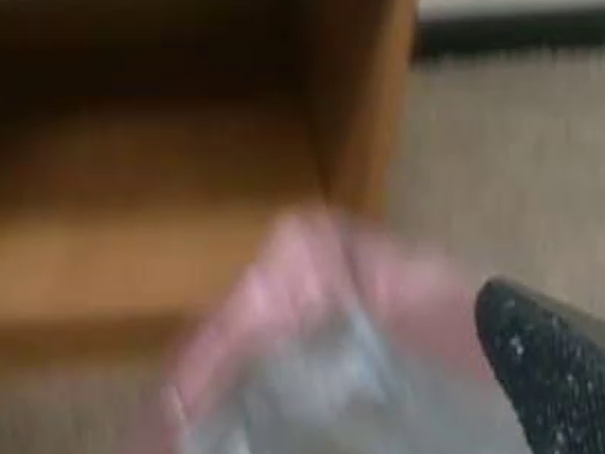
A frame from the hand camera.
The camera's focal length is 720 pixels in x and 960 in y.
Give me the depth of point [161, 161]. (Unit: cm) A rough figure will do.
64 cm
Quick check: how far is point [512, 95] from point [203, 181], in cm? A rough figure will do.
40 cm
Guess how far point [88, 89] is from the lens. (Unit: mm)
682 mm
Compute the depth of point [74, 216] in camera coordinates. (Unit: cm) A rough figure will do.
59 cm
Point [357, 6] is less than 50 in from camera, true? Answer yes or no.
yes
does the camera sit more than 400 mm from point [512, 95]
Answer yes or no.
yes
